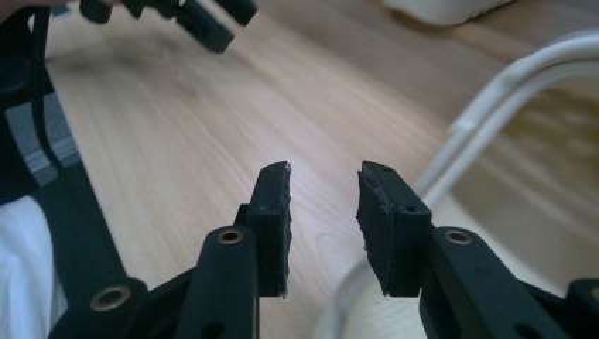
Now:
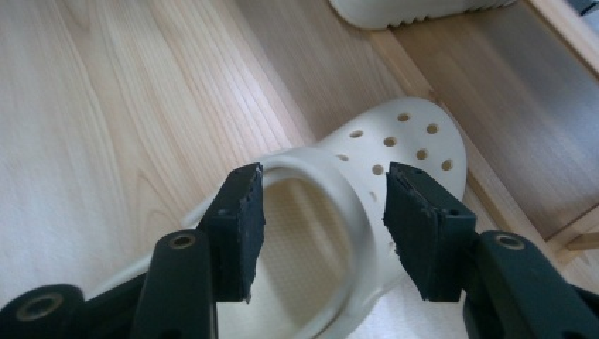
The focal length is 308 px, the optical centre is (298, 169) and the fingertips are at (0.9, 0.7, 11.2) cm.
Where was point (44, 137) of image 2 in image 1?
[182, 189]
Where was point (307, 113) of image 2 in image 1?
[431, 107]
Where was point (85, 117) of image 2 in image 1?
[216, 163]
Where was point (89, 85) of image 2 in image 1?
[210, 135]
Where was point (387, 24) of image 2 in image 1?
[467, 16]
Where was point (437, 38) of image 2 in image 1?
[518, 18]
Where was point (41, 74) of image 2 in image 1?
[164, 136]
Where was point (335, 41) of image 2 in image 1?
[421, 47]
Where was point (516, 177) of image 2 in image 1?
out of view
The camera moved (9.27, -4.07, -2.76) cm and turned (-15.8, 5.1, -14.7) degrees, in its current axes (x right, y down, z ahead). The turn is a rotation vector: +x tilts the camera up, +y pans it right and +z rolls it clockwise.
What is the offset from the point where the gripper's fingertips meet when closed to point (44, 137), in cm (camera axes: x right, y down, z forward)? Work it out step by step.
In image 1: (182, 189)
Lens distortion: small
With the camera's turn undone = (182, 189) rotated by (15.8, -5.1, 14.7) degrees = (155, 66)
Disparity in x = 155 - 44 = 111 px
Pixels from centre = 155 - 298 = -143 px
Depth = (focal length * move right - pixels from centre * move ahead) / disparity = (308 * 9.27 - (-143) * (-2.76)) / 111 = (2855.16 - 394.68) / 111 = 2460.48 / 111 = 22.2 cm
Right of the camera: about -18.5 cm
Down from the camera: about -2.3 cm
Offset = (right, down, depth) - fingertips = (-18.5, -2.3, 22.2) - (0.9, 0.7, 11.2) = (-19.4, -3.0, 11.0) cm
Between the fingers? no
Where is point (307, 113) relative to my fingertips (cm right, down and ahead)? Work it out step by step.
In image 1: (431, 107)
Lens distortion: small
With the camera's turn undone = (431, 107) rotated by (15.8, -5.1, 14.7) degrees = (432, 52)
Disparity in x = 432 - 307 = 125 px
Pixels from centre = 432 - 298 = 134 px
Depth = (focal length * move right - pixels from centre * move ahead) / disparity = (308 * 9.27 - 134 * (-2.76)) / 125 = (2855.16 - (-369.84)) / 125 = 3225 / 125 = 25.8 cm
Right of the camera = (x - centre x) * depth / focal length = (307 - 298) * 25.8 / 308 = 0.8 cm
Down from the camera = (y - centre y) * depth / focal length = (113 - 169) * 25.8 / 308 = -4.7 cm
Offset = (right, down, depth) - fingertips = (0.8, -4.7, 25.8) - (0.9, 0.7, 11.2) = (-0.1, -5.4, 14.6) cm
Between the fingers? no
